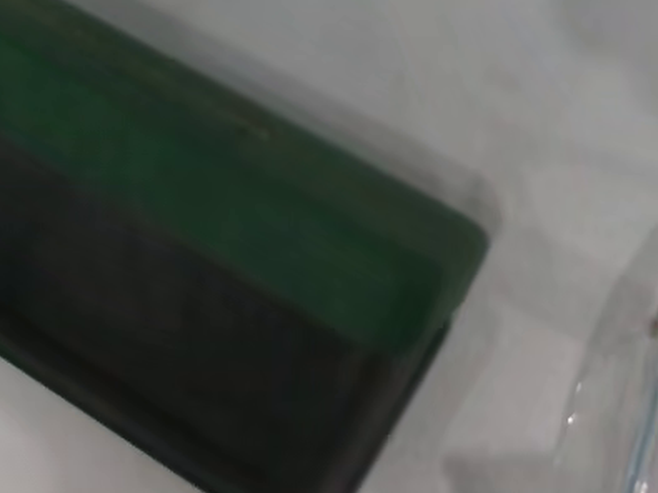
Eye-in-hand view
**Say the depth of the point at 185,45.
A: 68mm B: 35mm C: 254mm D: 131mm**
C

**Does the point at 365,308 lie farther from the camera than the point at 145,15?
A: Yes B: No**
B

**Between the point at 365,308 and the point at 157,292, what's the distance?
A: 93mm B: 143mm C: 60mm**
A

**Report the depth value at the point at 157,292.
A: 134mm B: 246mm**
B

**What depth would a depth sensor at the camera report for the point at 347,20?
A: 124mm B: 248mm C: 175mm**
B

